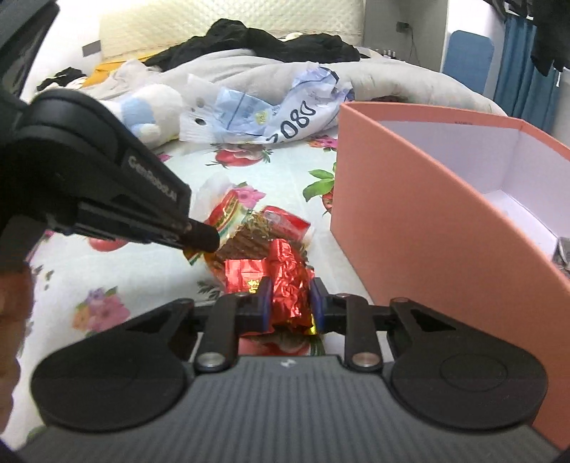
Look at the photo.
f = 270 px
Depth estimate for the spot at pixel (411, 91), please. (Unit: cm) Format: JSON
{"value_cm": 53.2}

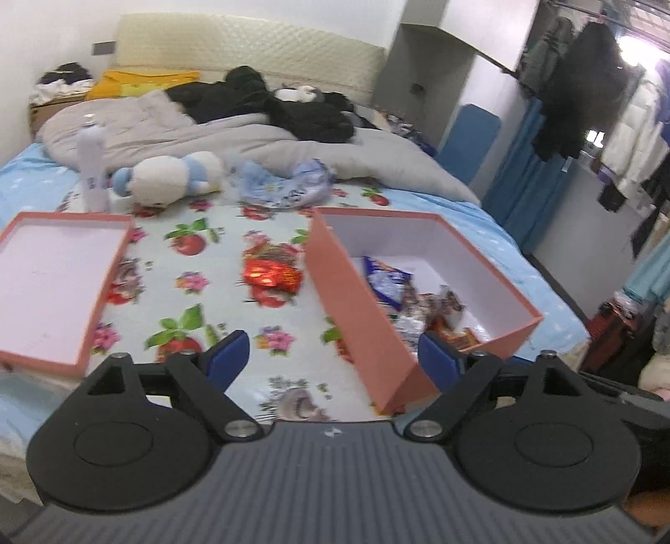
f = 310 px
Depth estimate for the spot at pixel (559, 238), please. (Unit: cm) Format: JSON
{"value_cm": 195.8}

